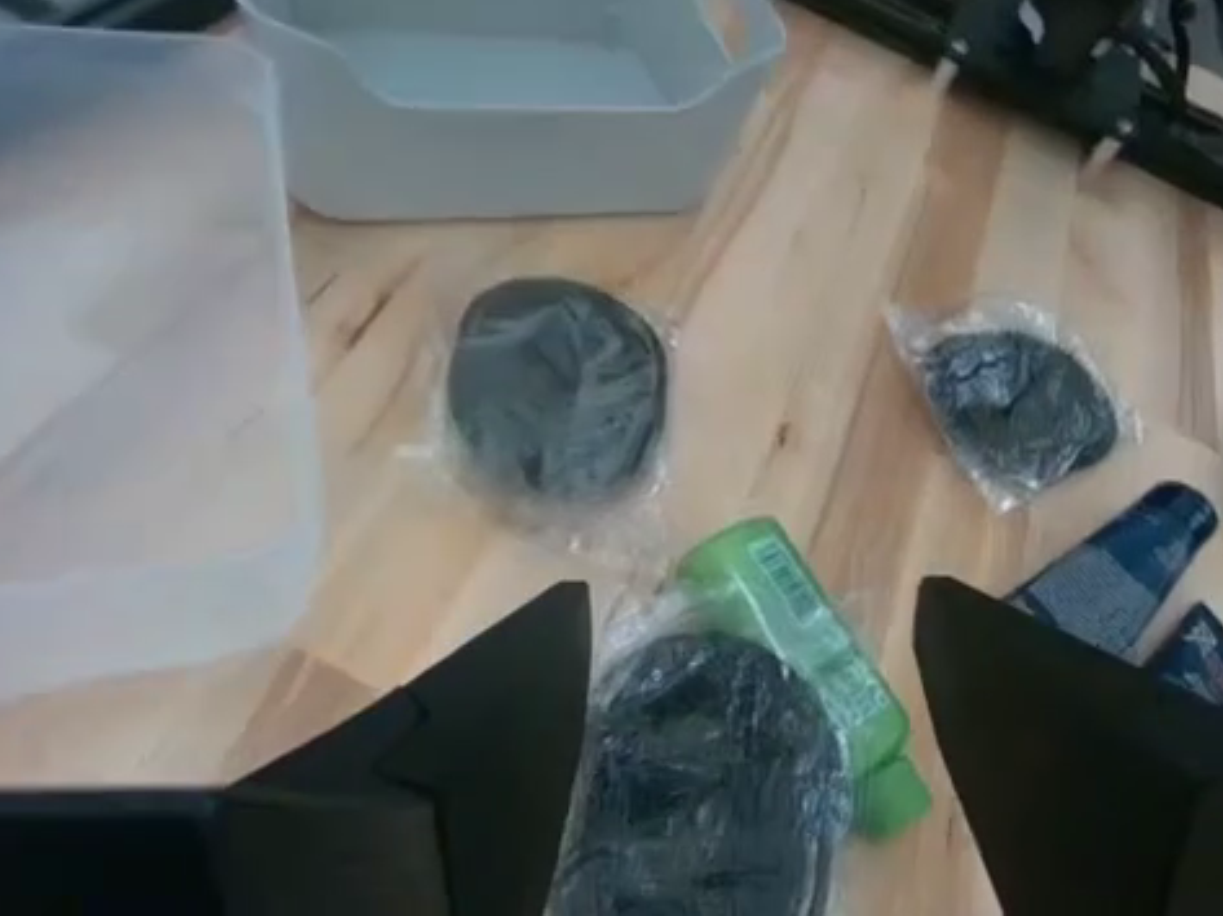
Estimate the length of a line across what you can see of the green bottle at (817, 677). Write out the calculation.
Physical span: about 9.7 cm
Edges: (716, 536), (919, 817)
Apparent span = sqrt((919 - 716)^2 + (817 - 536)^2) = 347 px
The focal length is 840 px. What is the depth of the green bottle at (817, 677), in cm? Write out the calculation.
Depth = focal length * physical span / apparent span = 840 * 9.7 / 347 = 23.5 cm
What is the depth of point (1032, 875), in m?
0.079
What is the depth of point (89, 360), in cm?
26.1
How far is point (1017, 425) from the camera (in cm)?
34.7
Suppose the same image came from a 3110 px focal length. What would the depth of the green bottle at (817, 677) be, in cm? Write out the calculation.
Depth = focal length * physical span / apparent span = 3110 * 9.7 / 347 = 86.9 cm
